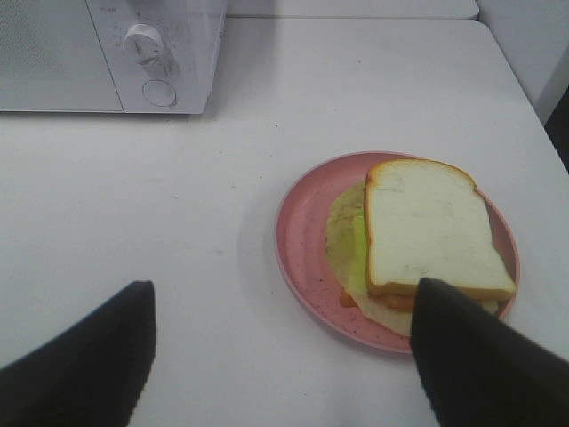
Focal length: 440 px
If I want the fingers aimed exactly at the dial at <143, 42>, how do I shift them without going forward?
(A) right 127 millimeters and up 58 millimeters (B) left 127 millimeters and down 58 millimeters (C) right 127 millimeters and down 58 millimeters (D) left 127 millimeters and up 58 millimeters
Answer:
(D)
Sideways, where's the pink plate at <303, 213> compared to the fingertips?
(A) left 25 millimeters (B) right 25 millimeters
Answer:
(B)
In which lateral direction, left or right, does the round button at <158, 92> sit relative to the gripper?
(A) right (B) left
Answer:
(B)
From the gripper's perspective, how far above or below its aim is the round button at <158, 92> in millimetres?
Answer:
up 3 millimeters
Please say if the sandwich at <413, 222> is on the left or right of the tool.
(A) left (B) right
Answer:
(B)
